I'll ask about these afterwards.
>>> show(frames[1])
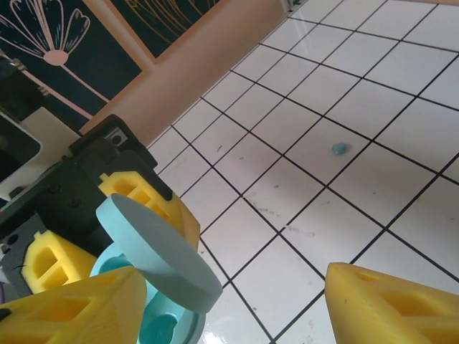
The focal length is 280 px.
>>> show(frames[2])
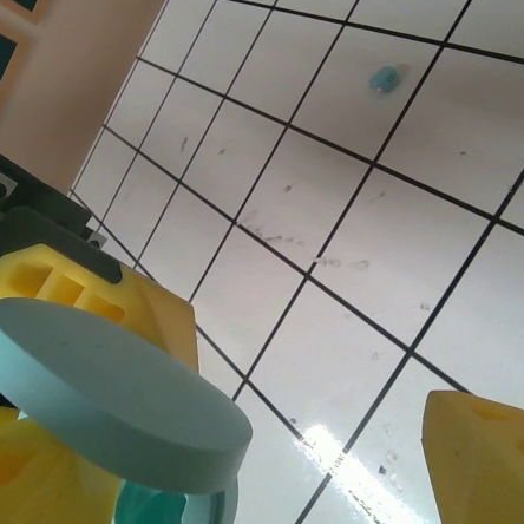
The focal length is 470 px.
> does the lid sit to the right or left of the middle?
left
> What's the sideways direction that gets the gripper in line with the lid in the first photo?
left
